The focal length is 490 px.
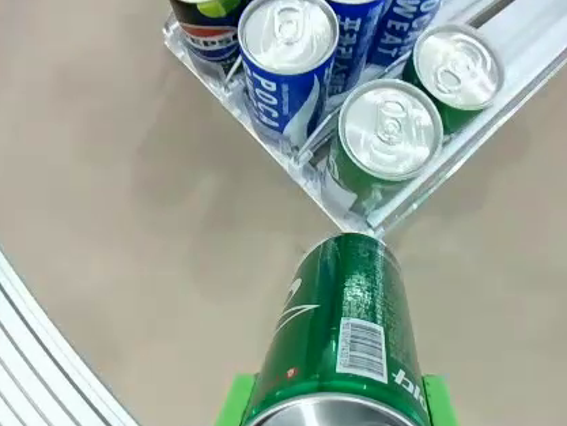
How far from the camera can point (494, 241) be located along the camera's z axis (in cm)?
36.6

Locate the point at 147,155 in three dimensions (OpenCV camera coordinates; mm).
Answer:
(-109, -47, 382)

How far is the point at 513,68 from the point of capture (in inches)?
15.17

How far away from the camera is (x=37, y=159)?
1.262ft

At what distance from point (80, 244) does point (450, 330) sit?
30.1 cm

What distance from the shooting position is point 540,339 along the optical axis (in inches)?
13.87

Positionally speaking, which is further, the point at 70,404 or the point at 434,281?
the point at 70,404

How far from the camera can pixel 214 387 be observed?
352 millimetres

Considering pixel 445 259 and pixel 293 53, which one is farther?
pixel 445 259

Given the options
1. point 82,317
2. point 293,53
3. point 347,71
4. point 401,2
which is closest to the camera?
point 293,53

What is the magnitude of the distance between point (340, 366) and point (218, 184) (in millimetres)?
285

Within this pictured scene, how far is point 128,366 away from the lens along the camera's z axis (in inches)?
13.99

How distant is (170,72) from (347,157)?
219mm

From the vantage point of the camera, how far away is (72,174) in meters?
0.38

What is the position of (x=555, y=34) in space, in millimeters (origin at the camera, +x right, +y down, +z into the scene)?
(250, -176, 392)

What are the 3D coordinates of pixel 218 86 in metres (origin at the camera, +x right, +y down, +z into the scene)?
(-0.053, -0.102, 0.383)

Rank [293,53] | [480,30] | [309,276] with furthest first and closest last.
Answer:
[480,30]
[293,53]
[309,276]

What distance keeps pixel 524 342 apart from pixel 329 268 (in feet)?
0.88

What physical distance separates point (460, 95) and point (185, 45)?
0.21 meters

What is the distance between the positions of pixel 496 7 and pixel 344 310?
15.23 inches

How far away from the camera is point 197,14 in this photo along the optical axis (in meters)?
0.28

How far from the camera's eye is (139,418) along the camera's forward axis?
348 mm
